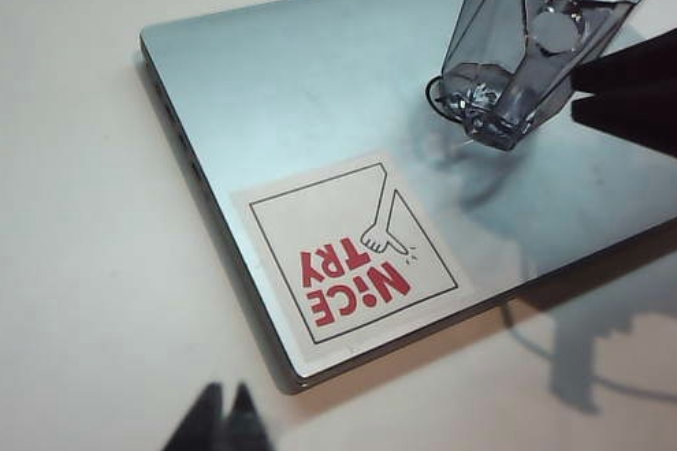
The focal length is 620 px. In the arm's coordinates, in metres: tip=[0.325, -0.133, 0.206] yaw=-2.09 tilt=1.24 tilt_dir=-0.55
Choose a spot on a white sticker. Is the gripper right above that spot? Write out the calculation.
White sticker: pixel (352, 254)
Spot straight below the gripper: below the image
Gap right in the image ≈ 0.052 m
Gap up in the image ≈ 0.129 m
Image right, in the arm's axes = (cos(yaw), sin(yaw)) = (cos(-2.09), sin(-2.09)) = (-0.496, -0.868)
Image up, in the arm's axes = (-sin(yaw), cos(yaw)) = (0.868, -0.496)
Move = gap right × image right + gap up × image up = 0.052 × (-0.496, -0.868) + 0.129 × (0.868, -0.496) = (0.086, -0.109) m
Goal = tip + move = (0.325, -0.133) + (0.086, -0.109) = (0.411, -0.242) m
Distance to move = √(0.086² + (-0.109)²) = 0.139 m
Lined up (within 0.02 m)? 0.139 ≥ 0.02, so no
